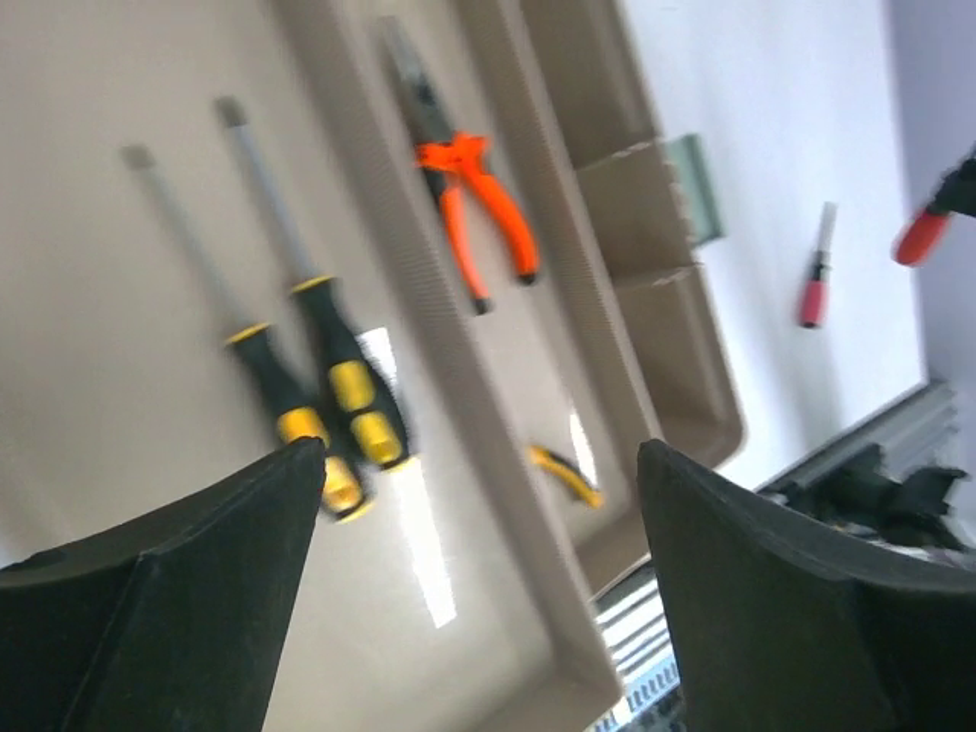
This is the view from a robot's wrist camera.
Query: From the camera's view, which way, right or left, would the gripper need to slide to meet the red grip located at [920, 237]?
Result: Right.
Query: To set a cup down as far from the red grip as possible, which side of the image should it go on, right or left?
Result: Left.
